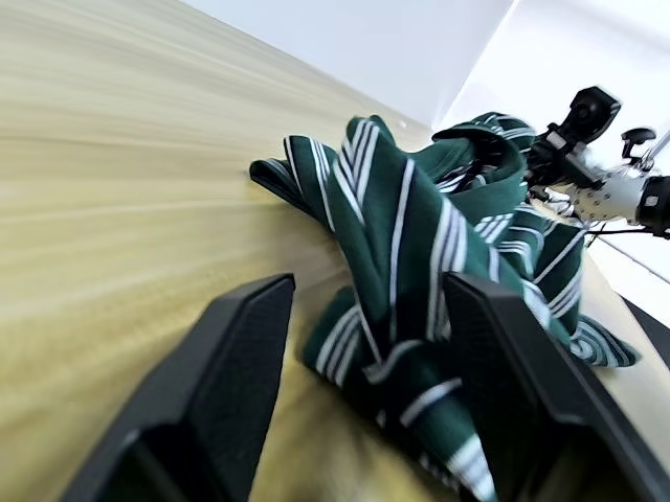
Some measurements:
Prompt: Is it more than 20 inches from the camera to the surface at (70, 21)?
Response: No.

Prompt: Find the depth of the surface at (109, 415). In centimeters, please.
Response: Approximately 7.5 centimeters.

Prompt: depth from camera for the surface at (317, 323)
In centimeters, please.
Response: Approximately 12.0 centimeters.

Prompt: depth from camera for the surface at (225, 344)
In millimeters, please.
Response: Approximately 62 millimeters.

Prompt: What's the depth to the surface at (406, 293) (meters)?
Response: Approximately 0.109 meters.

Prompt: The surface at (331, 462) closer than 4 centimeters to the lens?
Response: No.

